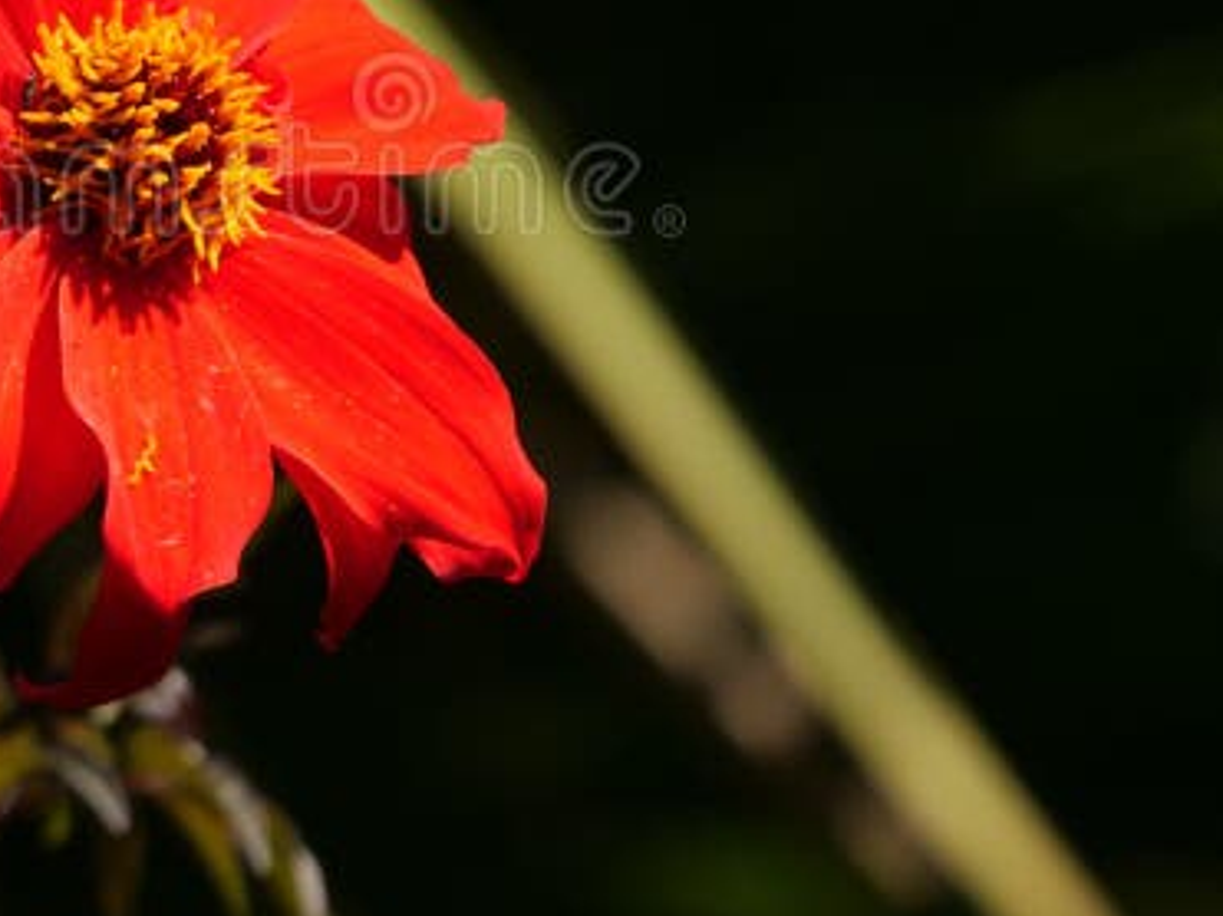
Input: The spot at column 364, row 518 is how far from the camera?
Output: approximately 324 mm
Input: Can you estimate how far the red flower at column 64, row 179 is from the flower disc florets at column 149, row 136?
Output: approximately 9 mm
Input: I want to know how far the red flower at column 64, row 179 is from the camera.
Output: approximately 337 mm
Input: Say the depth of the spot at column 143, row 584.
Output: approximately 305 mm
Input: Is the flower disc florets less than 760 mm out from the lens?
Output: yep
